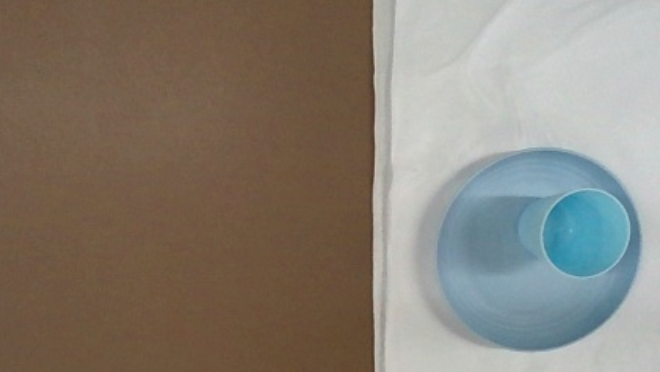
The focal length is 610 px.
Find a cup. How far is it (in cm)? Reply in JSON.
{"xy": [577, 231], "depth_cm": 56.1}
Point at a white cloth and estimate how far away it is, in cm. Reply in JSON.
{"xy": [626, 47], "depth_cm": 56.3}
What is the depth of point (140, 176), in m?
0.60
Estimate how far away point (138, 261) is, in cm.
61.7
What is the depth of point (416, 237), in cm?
60.1
